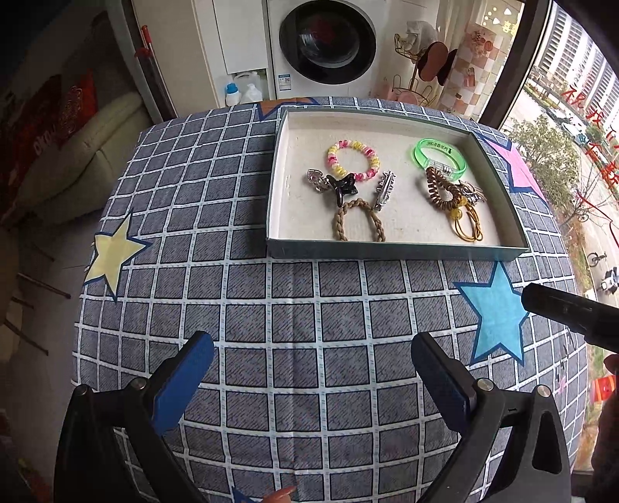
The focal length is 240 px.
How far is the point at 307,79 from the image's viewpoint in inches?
40.97

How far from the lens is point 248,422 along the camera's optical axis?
164mm

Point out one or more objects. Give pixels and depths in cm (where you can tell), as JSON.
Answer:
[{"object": "brown coil tie", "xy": [443, 192]}, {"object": "braided tan hair tie", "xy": [359, 221]}, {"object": "green bangle", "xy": [441, 159]}, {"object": "washing machine", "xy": [327, 47]}, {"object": "shallow box", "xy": [395, 250], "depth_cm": 20.3}, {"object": "silver hair clip", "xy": [384, 190], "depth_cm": 24.2}]

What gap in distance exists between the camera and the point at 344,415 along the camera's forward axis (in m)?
0.17

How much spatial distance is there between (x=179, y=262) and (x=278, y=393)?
163 millimetres

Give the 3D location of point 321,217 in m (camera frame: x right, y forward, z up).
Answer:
(0.010, 0.240, 0.048)

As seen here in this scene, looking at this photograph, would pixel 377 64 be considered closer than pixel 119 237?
No

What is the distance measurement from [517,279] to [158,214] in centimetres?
45.5

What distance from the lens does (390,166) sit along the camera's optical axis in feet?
0.89

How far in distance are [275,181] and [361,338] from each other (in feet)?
0.57

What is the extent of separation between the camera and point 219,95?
900mm

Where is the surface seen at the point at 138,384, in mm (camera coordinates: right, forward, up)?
(-66, 65, -45)

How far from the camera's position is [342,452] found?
0.15 m

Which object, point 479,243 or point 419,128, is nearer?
point 479,243

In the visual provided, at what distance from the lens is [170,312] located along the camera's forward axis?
20.3 centimetres

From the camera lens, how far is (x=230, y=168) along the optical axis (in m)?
0.28

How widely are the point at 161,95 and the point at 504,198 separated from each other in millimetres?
1267

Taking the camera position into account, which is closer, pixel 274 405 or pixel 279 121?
pixel 274 405
